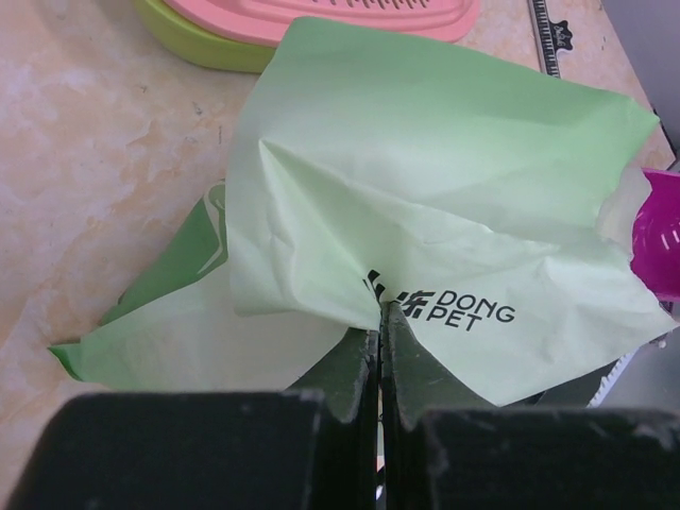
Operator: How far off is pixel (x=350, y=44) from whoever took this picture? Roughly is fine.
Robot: 12 centimetres
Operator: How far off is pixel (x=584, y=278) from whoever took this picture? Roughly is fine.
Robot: 16 centimetres
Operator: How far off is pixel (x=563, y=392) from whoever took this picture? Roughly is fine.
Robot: 45 centimetres
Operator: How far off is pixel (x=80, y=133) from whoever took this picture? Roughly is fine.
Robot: 31 centimetres
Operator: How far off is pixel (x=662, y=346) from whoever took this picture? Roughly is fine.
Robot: 54 centimetres
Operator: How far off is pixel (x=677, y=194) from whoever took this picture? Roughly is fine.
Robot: 21 centimetres
